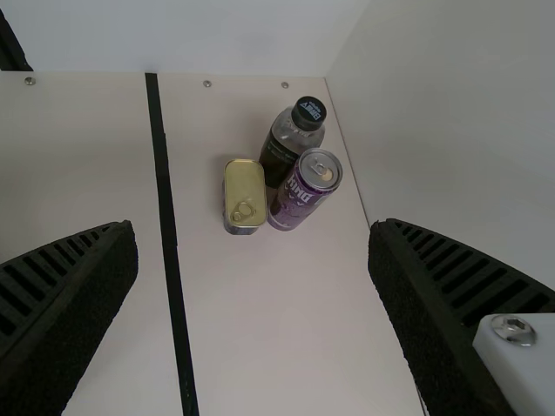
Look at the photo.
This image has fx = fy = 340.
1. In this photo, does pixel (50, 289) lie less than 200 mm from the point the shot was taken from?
yes
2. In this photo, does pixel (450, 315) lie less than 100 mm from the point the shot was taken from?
yes
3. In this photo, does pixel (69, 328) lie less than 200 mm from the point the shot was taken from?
yes
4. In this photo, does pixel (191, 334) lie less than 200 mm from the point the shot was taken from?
no
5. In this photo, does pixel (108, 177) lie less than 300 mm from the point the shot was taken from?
no
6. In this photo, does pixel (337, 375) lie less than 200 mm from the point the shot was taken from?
no
